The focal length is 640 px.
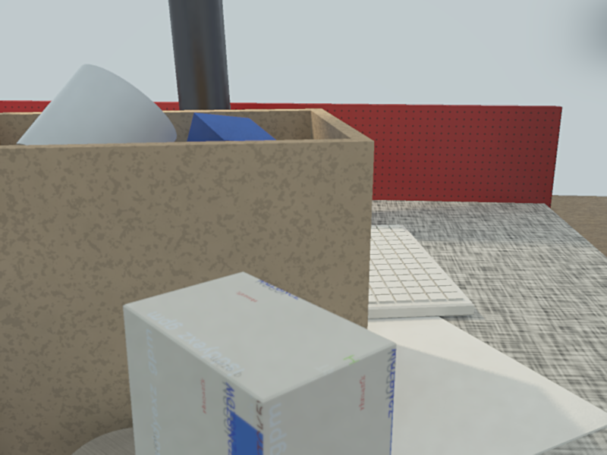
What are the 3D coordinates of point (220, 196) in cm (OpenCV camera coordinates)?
(-5.3, -2.0, 40.8)

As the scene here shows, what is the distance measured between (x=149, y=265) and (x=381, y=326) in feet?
1.02

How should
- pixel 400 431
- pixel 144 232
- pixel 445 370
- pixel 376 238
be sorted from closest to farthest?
1. pixel 144 232
2. pixel 400 431
3. pixel 445 370
4. pixel 376 238

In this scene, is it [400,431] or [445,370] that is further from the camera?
[445,370]

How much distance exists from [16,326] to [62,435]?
0.09 meters

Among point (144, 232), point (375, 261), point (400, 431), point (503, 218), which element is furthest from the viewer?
point (503, 218)

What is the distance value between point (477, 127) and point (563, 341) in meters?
0.58

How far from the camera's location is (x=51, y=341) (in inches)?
16.50

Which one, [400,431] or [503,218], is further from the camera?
[503,218]

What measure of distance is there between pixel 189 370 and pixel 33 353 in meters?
0.22

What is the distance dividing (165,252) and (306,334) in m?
0.18

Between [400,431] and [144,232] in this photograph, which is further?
[400,431]

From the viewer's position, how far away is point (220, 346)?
0.25m

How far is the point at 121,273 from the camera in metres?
0.41

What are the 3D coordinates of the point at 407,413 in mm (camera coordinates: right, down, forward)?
(82, 147, 502)

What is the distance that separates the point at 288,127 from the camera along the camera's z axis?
590 millimetres

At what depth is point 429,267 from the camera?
774 millimetres

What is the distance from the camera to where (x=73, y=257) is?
1.330 ft

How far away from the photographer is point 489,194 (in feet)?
3.79

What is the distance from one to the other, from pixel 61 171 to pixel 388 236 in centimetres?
57.2

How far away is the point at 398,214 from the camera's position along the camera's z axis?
42.29 inches

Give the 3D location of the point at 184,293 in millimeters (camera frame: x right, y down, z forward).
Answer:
(-56, 31, 300)

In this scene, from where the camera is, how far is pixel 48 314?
414mm
